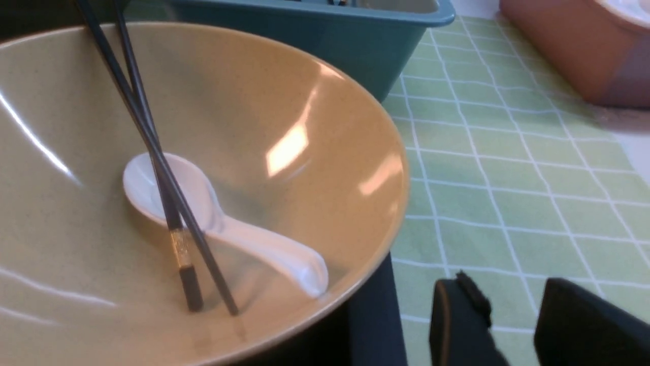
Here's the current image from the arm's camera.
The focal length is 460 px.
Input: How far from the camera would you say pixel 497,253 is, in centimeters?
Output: It's about 30.2 centimeters away.
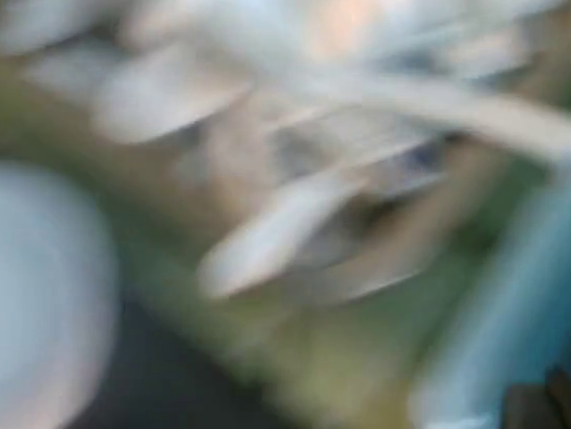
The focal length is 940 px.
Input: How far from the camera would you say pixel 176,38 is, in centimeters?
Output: It's about 36.2 centimeters away.
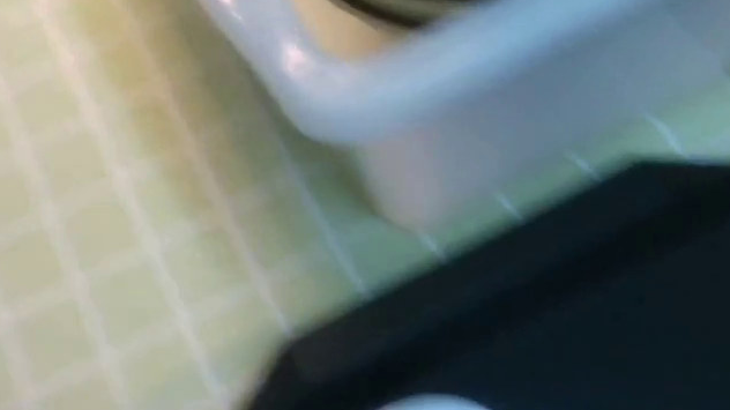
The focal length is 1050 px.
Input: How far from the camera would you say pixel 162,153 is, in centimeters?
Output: It's about 54.8 centimeters away.
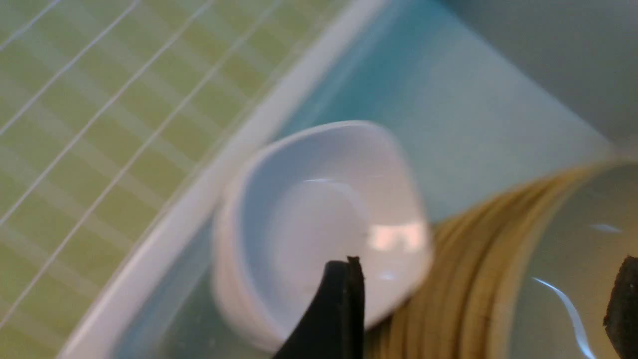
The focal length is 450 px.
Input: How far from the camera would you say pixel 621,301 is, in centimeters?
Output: It's about 10.4 centimeters away.
